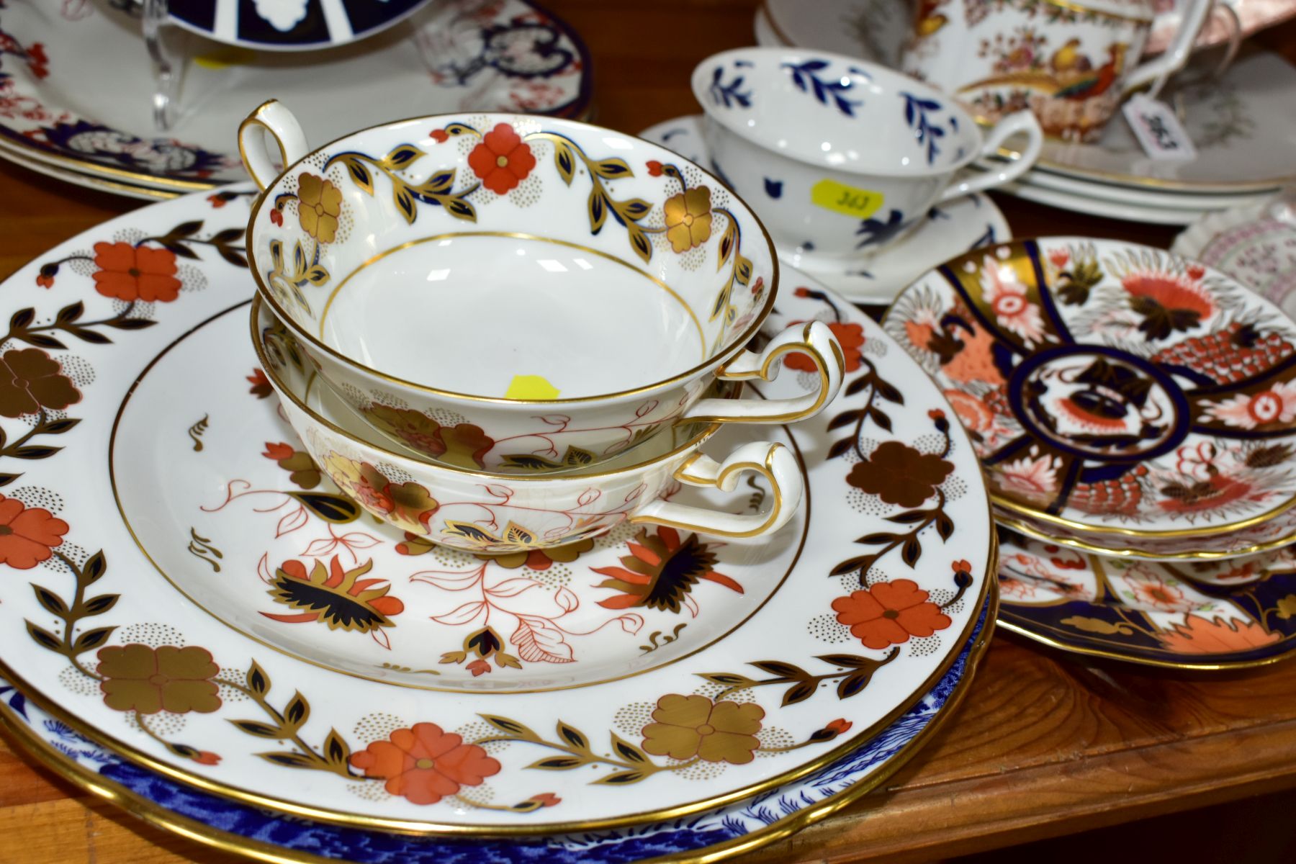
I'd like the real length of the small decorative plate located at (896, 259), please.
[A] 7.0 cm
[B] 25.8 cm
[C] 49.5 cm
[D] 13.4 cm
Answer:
D
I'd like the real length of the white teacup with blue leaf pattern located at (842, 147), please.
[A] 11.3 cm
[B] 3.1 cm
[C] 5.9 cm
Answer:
A
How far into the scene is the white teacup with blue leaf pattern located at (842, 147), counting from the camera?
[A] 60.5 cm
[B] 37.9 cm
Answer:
A
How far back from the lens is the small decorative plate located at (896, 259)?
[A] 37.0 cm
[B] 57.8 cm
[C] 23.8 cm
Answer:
B
